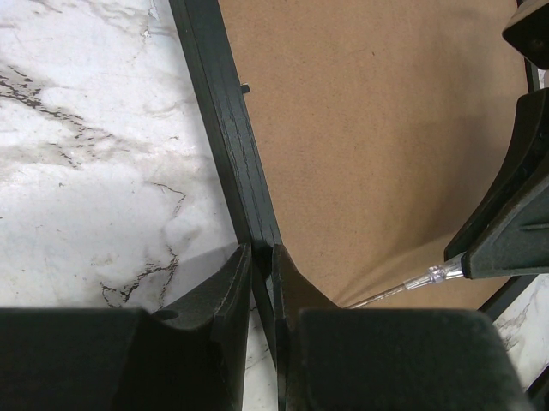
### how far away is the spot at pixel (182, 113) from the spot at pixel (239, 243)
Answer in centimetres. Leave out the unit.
6.3

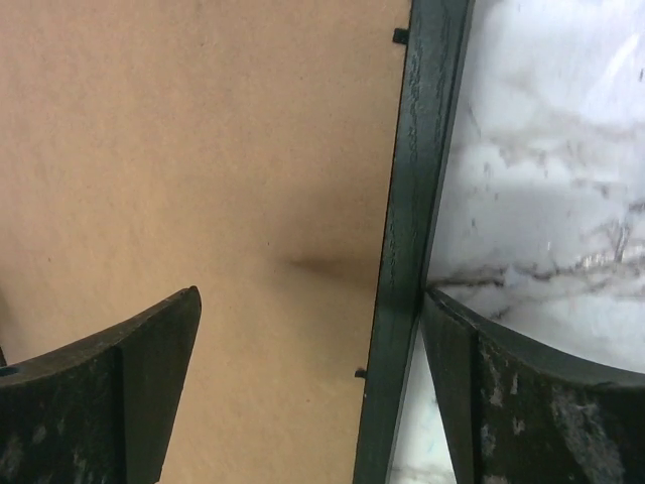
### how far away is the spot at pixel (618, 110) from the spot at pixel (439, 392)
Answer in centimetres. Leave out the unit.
9.8

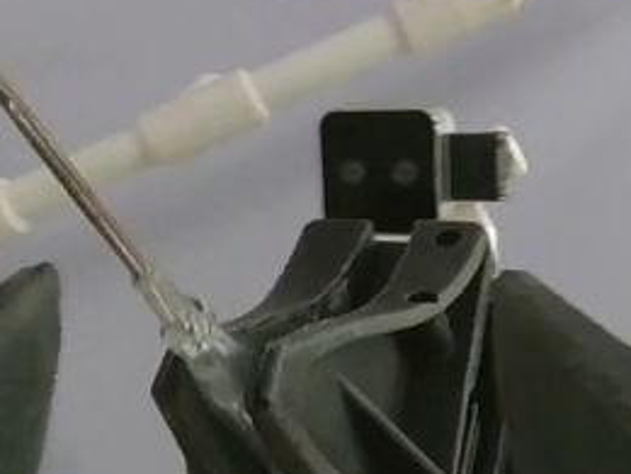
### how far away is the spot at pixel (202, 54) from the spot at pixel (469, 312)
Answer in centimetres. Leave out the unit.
56.6

